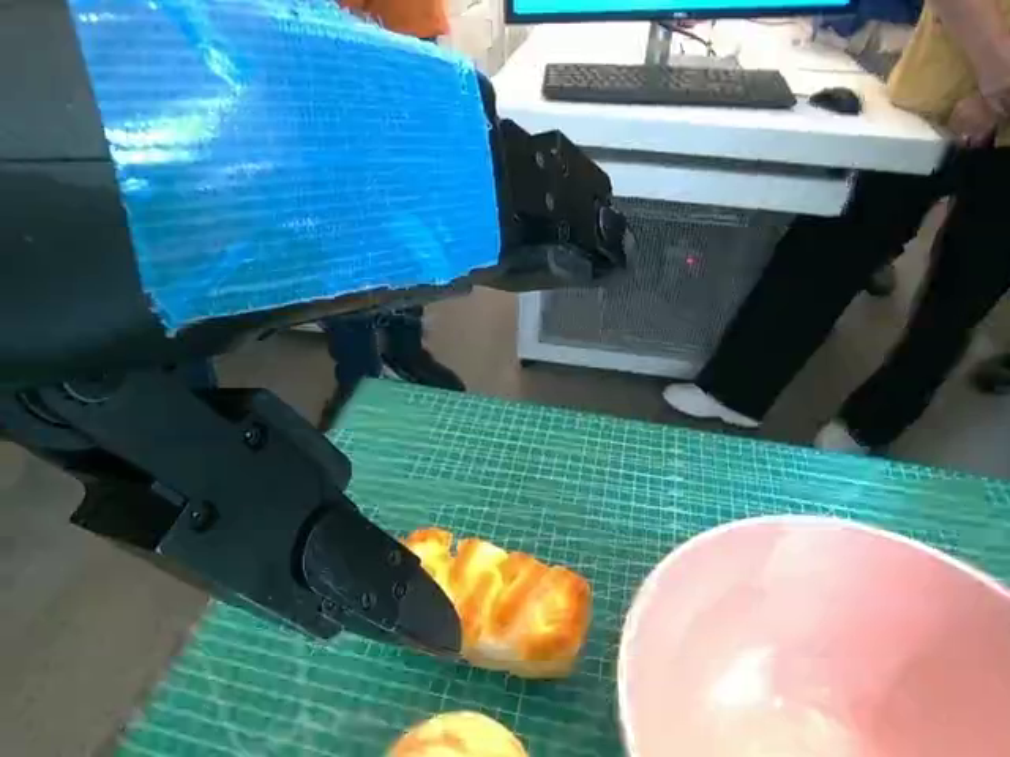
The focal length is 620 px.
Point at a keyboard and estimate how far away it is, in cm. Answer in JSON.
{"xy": [673, 85], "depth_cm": 104.1}
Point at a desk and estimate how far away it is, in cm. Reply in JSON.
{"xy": [744, 117], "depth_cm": 97.8}
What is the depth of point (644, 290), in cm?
149.6
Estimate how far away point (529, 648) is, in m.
0.309
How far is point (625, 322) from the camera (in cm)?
155.7
